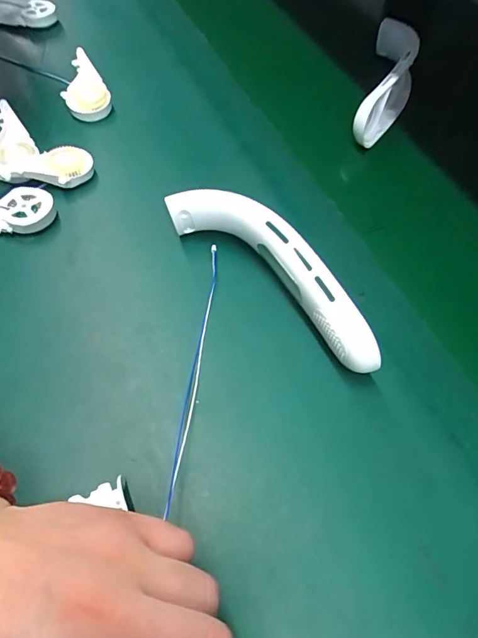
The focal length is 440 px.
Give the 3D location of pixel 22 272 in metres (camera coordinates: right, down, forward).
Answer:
(-0.178, -0.038, 0.363)

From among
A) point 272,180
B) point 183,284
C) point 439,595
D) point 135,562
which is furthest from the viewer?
point 272,180

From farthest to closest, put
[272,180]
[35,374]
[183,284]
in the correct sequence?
[272,180]
[183,284]
[35,374]

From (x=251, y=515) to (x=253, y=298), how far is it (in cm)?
15.7

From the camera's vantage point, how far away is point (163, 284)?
357 mm

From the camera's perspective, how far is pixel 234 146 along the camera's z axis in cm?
44.4

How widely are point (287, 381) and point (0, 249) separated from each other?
0.26 meters

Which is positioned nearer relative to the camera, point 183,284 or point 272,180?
point 183,284

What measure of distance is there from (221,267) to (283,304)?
62 millimetres

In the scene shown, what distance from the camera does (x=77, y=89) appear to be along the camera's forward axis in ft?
1.52

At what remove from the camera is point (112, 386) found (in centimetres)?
31.2

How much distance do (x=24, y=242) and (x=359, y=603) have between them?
1.175 ft

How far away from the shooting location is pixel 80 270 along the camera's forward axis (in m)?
0.36

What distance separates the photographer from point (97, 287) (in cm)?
35.3

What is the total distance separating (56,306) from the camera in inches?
13.74

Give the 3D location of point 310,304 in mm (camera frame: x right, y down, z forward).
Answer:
(51, -10, 314)

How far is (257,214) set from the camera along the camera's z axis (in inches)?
12.85

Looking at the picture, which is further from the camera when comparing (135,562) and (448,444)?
(448,444)

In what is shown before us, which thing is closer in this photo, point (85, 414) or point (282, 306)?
point (85, 414)

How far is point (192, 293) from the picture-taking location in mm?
351

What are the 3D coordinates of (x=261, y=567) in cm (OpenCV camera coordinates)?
(1.4, 14.6, 26.0)

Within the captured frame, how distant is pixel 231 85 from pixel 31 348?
33.5cm

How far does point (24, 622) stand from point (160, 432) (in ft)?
0.48
